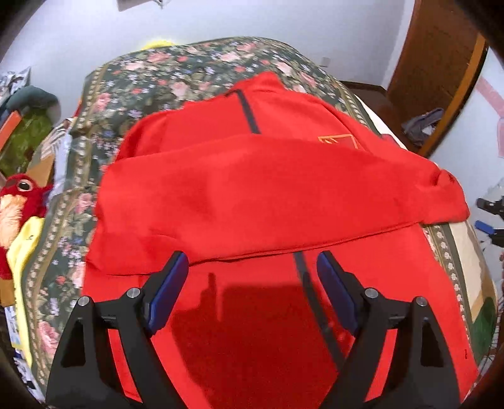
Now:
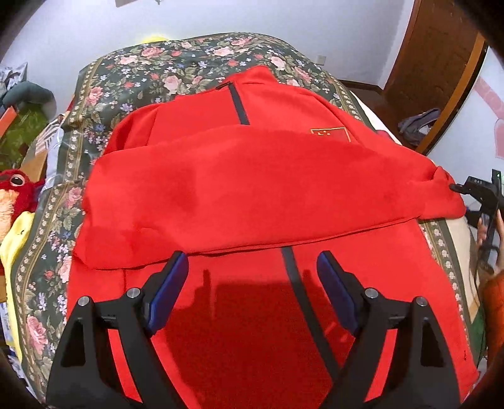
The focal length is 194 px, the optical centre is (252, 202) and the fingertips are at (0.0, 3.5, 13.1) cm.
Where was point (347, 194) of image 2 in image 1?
[355, 200]
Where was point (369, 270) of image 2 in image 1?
[376, 273]
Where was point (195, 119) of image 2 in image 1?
[206, 127]
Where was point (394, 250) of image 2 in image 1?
[400, 253]
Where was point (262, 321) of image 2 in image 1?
[269, 323]
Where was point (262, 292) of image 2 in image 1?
[272, 296]
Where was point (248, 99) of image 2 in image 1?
[258, 108]
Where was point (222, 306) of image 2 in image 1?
[231, 309]
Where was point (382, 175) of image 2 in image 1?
[389, 181]
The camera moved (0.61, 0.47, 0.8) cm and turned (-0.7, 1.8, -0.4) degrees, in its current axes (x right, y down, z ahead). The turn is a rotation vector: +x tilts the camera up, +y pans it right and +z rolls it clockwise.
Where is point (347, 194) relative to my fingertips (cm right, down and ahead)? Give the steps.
In image 1: (355, 200)
Lens distortion: too large to triangulate
Depth by eye ≈ 19.6 cm
Right of the camera ≈ 10.4 cm
Down from the camera ≈ -0.9 cm
From the fingertips = (right, down, depth) − fingertips = (10.4, -0.9, 19.6) − (0.0, 3.5, 13.1) = (10.4, -4.4, 6.5) cm
If I closed now, would that point be between the fingertips? no
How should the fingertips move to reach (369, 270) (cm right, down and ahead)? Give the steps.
In image 1: (376, 273)
Lens distortion: too large to triangulate
Depth by eye ≈ 15.6 cm
Right of the camera ≈ 11.4 cm
Down from the camera ≈ 6.7 cm
From the fingertips = (right, down, depth) − fingertips = (11.4, 6.7, 15.6) − (0.0, 3.5, 13.1) = (11.4, 3.2, 2.5) cm
If I closed now, would that point be between the fingertips? no
